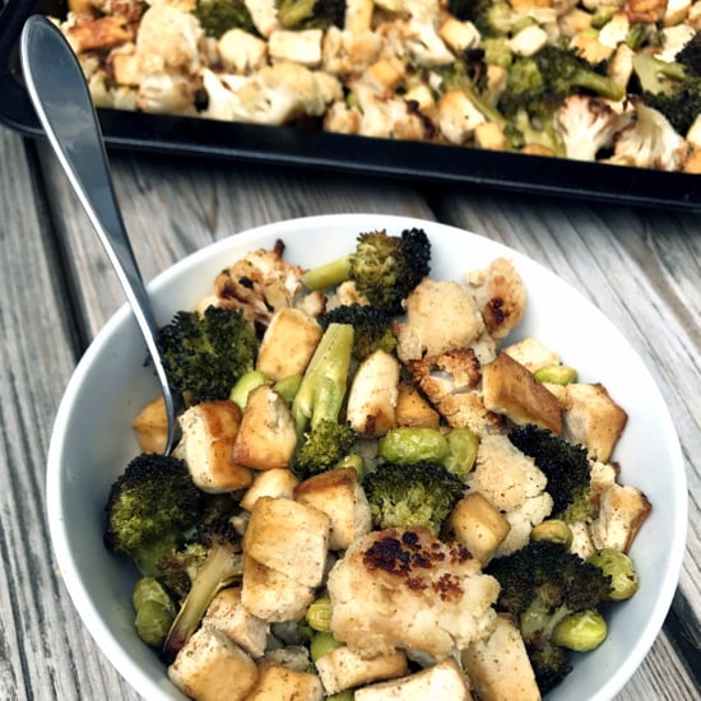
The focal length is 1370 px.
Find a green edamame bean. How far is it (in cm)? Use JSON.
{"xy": [413, 446], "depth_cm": 36.0}
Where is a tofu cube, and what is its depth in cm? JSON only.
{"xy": [288, 538], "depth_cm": 33.7}
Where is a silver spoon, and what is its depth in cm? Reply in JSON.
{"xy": [88, 172], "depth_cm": 38.9}
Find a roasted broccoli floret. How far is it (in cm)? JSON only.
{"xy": [324, 404], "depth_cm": 37.1}
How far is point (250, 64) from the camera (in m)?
0.516
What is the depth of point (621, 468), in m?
0.380
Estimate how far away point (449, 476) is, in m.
0.356
